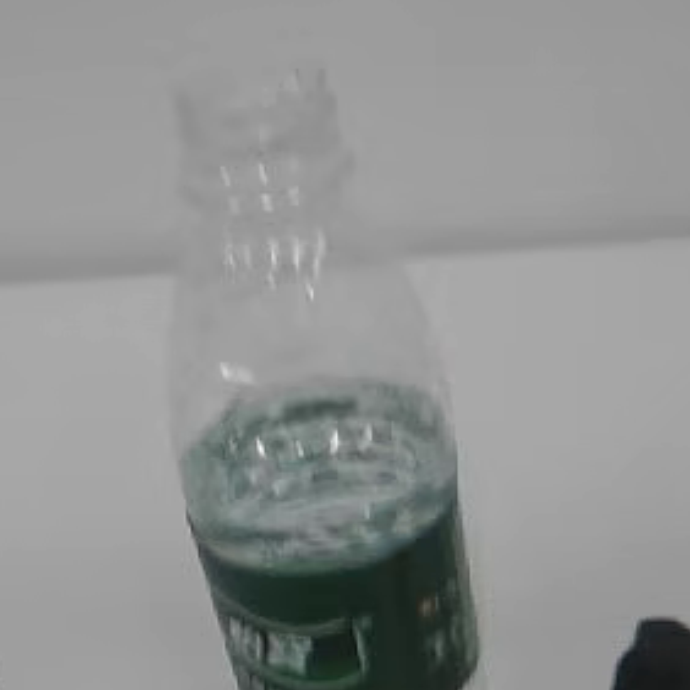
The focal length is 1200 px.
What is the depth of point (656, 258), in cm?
50.1
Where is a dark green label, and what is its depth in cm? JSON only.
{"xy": [343, 656], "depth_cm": 25.0}
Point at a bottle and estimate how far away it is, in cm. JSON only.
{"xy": [307, 387], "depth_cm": 23.3}
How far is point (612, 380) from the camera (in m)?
0.43
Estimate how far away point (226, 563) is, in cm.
24.8
